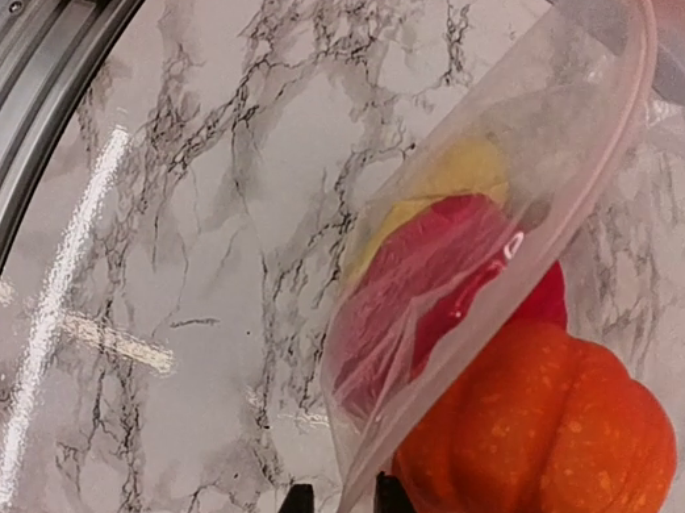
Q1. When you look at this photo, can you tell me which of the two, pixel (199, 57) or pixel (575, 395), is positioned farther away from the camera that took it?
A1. Pixel (199, 57) is the farther one.

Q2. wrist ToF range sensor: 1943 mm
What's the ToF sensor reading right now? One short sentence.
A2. The wrist ToF sensor reads 1943 mm.

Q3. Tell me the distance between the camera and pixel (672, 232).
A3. About 0.405 metres.

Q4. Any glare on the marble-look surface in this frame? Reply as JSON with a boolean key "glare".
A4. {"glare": true}

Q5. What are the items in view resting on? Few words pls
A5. a white marble-patterned surface

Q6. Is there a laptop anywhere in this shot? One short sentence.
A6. No, there's no laptop in view.

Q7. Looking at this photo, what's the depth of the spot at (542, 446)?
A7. Around 0.084 metres.

